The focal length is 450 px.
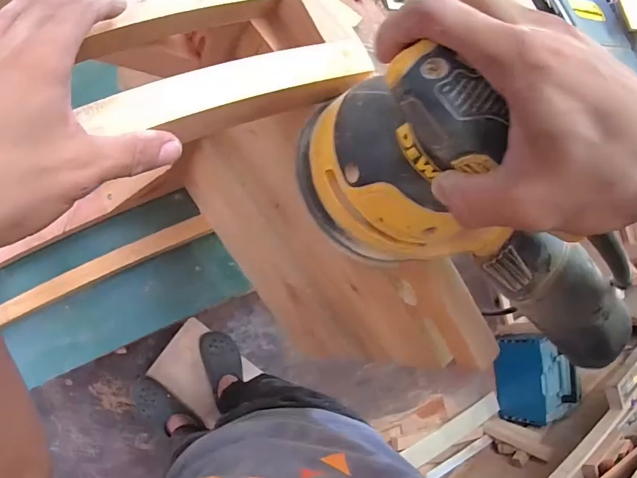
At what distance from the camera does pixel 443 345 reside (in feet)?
1.133

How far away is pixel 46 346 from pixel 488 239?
0.576 meters

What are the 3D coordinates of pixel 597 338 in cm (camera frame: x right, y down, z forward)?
(19.3, 6.2, 26.3)

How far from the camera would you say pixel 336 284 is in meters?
0.426

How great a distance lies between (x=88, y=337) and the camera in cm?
57.0

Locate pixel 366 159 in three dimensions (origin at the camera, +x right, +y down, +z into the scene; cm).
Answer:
(2.5, -4.2, 23.3)

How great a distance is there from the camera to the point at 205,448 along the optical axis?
0.484 m

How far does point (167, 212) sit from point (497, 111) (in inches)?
22.21

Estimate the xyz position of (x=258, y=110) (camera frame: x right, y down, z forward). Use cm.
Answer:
(-3.3, -7.3, 24.7)

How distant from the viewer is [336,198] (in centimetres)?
25.5

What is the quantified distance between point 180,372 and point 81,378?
0.388 m

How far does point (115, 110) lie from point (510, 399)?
2.068m

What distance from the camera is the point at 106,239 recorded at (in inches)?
24.35

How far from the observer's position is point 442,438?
1792 mm

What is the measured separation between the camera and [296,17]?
0.886 ft

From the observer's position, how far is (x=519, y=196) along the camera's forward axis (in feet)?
0.534

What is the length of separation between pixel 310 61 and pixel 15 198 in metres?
0.173
